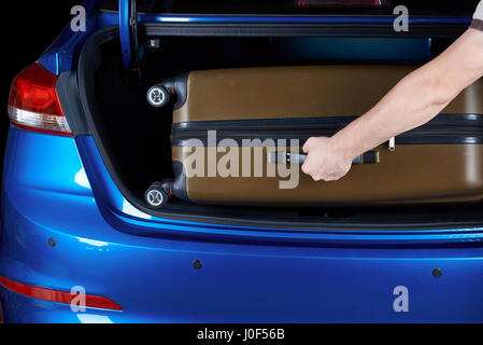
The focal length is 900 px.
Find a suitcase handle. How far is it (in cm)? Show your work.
Location: (303, 156)
Opposite edges: (268, 159), (379, 159)
Span in the image = 379 - 268 = 111 px
Physical span ≈ 24.0 cm
Depth = focal length · physical span / span in the image = 900 · 24.0 / 111 = 194.6 cm
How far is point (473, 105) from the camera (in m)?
1.97
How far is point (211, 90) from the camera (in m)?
1.99
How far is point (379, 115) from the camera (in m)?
1.78
